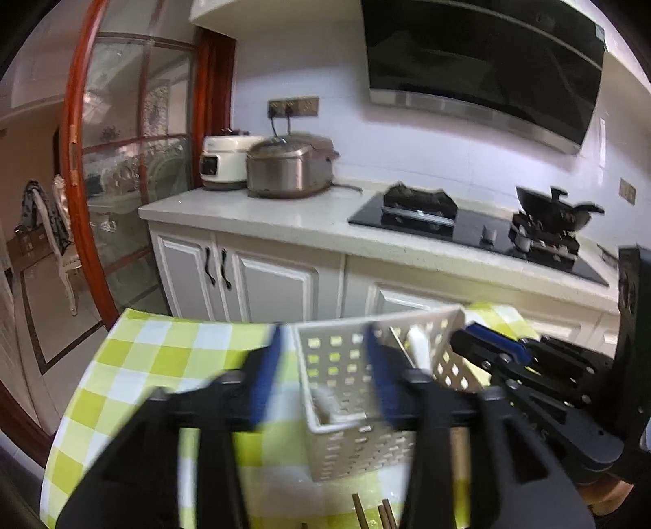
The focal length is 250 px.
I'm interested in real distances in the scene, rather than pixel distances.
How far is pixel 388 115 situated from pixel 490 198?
54.2 centimetres

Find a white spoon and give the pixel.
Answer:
(326, 401)

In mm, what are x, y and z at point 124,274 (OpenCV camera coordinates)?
(-887, 29, 855)

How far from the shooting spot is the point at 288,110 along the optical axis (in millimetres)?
983

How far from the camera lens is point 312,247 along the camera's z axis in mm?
569

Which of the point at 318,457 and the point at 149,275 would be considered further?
the point at 149,275

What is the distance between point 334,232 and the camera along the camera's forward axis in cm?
51.4

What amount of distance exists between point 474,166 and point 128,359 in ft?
3.905

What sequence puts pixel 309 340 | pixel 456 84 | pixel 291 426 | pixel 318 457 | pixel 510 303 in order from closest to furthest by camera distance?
pixel 318 457, pixel 309 340, pixel 291 426, pixel 510 303, pixel 456 84

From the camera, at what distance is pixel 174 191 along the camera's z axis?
1073 mm

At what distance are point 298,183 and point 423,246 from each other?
44.6 cm

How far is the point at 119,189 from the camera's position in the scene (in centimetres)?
74.2

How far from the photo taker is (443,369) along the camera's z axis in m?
0.210

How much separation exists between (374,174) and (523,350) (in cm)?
98.3

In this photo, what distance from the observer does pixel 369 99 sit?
33.57 inches

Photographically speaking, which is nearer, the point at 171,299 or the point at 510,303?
the point at 510,303

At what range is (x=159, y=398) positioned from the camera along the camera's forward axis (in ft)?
0.221

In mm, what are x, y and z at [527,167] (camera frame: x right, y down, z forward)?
(844, -419, 722)
